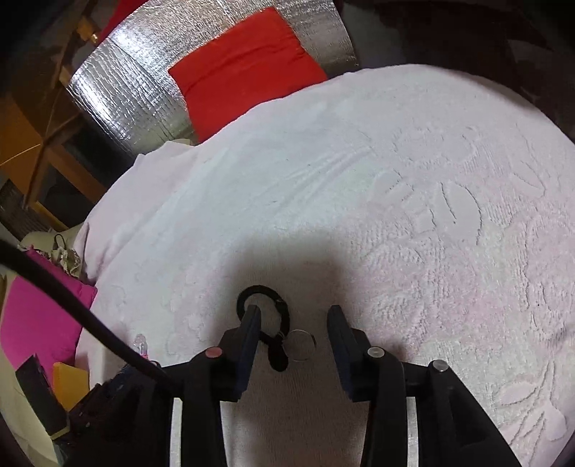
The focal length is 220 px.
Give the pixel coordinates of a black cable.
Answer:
[72, 308]

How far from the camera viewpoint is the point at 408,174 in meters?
0.16

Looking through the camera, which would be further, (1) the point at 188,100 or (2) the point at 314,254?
(1) the point at 188,100

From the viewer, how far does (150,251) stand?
28.0 centimetres

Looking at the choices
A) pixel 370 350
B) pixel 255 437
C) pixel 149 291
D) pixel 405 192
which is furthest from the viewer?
pixel 149 291

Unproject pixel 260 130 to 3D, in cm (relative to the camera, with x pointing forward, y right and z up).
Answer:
(32.2, -5.1, 20.1)

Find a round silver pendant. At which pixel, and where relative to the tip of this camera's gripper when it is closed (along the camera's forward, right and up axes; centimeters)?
(300, 345), offset (-0.2, 0.4, -2.0)

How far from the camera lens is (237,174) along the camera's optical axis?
26.7cm

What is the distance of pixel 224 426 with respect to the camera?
0.12 meters

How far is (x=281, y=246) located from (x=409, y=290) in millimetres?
98

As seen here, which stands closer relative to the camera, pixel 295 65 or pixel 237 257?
pixel 237 257

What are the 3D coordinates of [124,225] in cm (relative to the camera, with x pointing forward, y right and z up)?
(39.0, -37.2, 6.2)

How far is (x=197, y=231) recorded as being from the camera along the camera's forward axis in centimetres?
23.8

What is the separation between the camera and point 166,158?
1.330 feet

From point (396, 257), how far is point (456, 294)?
46mm

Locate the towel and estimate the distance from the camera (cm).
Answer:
(395, 179), 15.8 cm

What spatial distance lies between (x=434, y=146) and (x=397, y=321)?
0.549 ft

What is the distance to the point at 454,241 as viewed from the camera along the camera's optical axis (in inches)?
4.52

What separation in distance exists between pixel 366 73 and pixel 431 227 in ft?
1.34

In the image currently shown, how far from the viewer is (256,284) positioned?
0.536 ft

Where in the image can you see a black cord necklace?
[267, 298]
